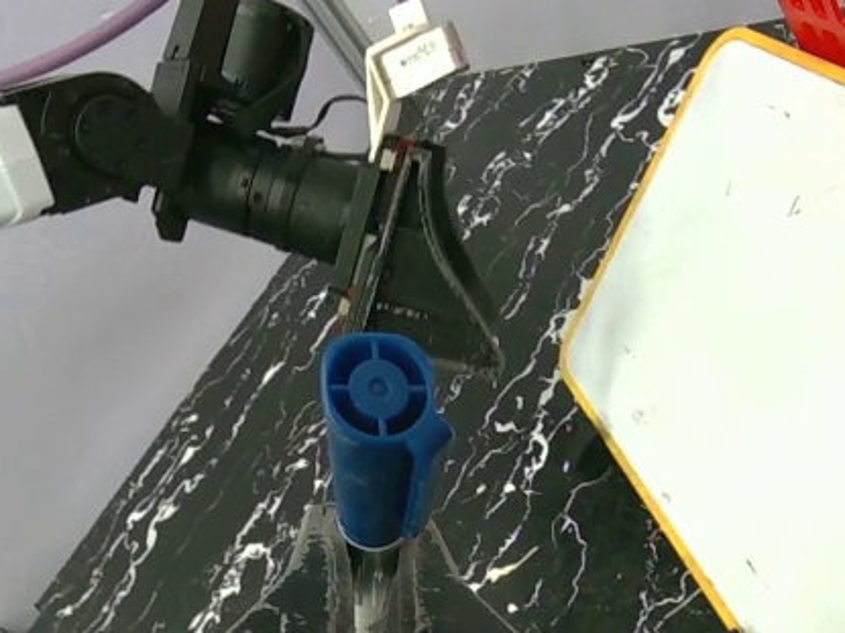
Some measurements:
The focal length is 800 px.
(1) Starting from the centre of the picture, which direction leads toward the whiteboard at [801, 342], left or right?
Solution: Right.
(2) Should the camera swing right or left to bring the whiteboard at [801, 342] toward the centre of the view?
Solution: Right.
